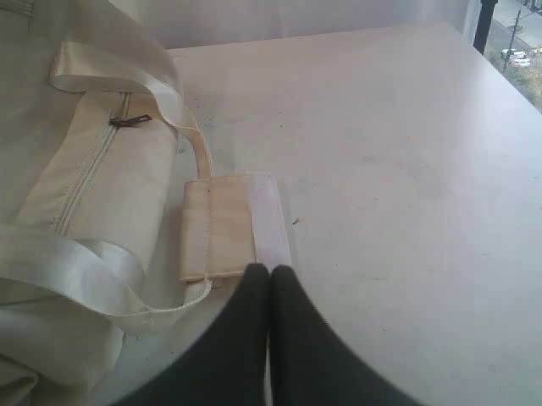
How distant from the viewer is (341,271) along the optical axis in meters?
0.303

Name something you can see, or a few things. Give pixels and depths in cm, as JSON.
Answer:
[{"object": "handle wrap", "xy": [222, 229], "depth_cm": 32.3}]

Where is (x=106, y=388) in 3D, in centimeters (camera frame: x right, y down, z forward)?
(-9.9, 12.4, 25.5)

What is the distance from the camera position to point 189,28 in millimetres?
739

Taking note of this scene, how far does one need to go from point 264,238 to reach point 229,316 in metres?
0.233

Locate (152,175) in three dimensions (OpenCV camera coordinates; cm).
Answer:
(-9.0, -0.7, 32.3)

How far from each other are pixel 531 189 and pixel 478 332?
0.498ft

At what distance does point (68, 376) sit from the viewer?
22.5 centimetres

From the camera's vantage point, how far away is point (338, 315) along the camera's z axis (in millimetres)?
276

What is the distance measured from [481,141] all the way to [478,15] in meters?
0.459

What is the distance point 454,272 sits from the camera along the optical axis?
290 mm

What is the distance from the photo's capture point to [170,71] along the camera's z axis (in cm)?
38.1

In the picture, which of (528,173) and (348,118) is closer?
(528,173)

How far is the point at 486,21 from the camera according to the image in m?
0.752

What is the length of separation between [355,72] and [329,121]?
0.129 meters

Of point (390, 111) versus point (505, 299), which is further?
point (390, 111)

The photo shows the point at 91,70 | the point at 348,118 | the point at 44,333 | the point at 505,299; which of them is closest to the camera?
the point at 44,333

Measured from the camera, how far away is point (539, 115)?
0.425 metres
